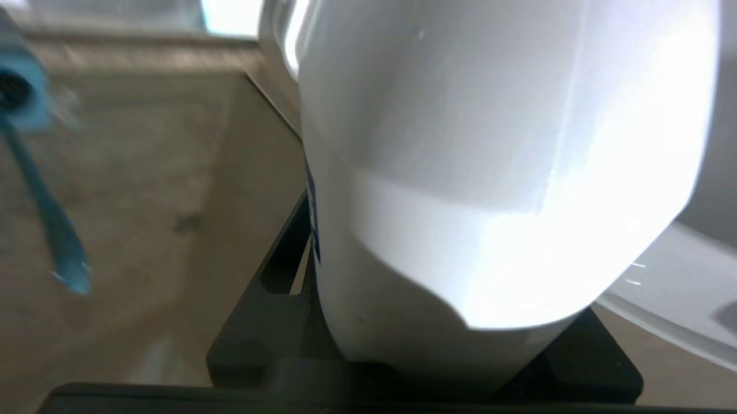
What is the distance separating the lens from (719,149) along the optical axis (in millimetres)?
180

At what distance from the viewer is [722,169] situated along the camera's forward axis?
0.181 metres

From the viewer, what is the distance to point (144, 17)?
24.2cm

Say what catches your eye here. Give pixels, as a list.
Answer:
- bottle (489, 173)

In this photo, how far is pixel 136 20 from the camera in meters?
0.242

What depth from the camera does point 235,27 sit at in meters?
0.290

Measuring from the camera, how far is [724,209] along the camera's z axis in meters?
0.185

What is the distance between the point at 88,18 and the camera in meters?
0.225
